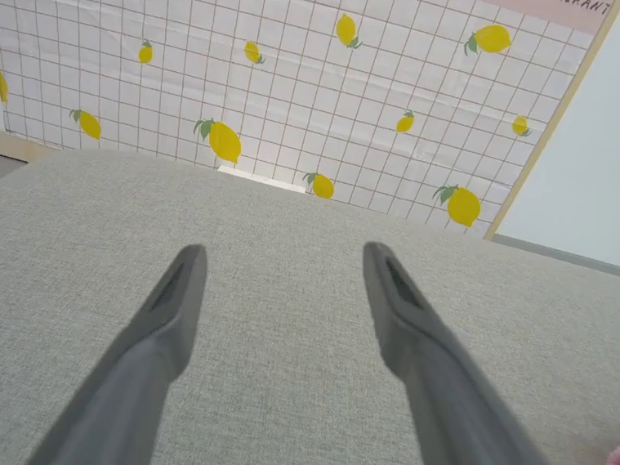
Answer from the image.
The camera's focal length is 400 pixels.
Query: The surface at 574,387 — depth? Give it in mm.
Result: ~294 millimetres
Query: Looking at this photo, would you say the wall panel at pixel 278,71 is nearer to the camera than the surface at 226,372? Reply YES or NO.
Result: NO
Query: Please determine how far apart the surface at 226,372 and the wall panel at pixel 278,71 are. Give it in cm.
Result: ~75.9 centimetres
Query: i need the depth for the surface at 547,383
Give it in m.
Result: ~0.290 metres
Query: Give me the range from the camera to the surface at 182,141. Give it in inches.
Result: ~37.4 inches
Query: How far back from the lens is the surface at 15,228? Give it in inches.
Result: ~11.5 inches
